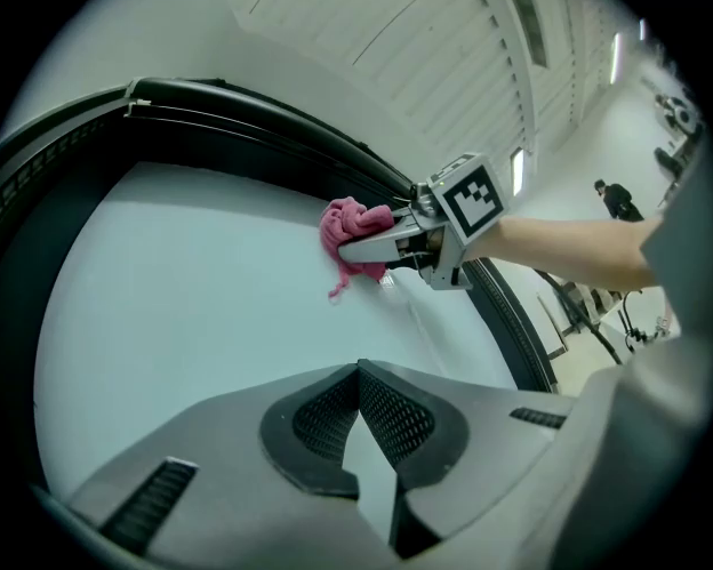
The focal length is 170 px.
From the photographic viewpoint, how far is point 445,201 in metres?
0.135

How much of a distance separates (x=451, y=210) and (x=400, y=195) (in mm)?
251

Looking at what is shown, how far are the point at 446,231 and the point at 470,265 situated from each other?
48.4 cm

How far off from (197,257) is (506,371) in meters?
0.705

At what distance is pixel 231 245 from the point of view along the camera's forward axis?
0.475 feet

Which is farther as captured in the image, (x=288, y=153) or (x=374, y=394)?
(x=288, y=153)

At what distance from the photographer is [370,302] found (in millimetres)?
220

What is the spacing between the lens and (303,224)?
9.07 inches

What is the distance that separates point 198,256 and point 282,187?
19.6 cm

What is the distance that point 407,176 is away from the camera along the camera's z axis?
1533 millimetres

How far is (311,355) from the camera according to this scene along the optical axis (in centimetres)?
13.5

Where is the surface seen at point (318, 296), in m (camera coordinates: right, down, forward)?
(-0.040, 0.012, 0.176)

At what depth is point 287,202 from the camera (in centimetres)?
23.7

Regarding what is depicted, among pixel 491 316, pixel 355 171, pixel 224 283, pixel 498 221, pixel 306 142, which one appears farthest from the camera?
pixel 491 316

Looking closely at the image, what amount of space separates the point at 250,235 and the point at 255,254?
27 millimetres

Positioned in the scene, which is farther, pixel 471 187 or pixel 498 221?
pixel 498 221

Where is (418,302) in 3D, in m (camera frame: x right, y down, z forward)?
(0.110, 0.031, 0.294)

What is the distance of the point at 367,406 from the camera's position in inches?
3.71

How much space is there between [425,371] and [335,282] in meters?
0.162

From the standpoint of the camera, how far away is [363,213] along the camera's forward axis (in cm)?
19.2

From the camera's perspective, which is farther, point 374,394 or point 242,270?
point 242,270

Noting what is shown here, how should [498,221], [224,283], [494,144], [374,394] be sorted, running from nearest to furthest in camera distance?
[374,394]
[224,283]
[498,221]
[494,144]

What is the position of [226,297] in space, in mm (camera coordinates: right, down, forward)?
(-103, 11, 118)
